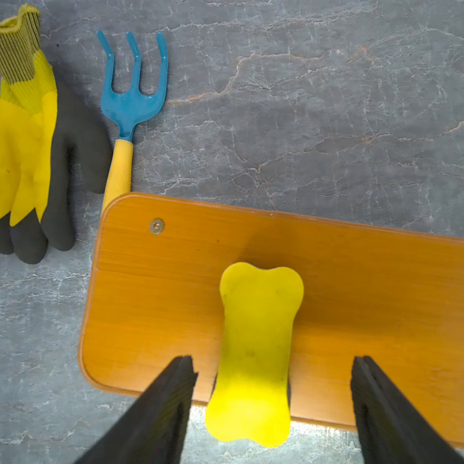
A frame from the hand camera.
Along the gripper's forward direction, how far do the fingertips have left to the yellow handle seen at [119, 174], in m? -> 0.202 m
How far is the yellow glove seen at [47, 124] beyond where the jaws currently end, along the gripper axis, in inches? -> 8.4 in
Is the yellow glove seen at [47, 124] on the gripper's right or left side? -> Left
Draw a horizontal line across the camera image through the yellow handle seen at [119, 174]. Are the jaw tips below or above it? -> Below
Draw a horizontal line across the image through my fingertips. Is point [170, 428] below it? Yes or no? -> Yes
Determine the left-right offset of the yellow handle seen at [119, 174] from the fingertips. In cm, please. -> Left by 16.0 cm
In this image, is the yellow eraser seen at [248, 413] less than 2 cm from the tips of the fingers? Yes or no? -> No
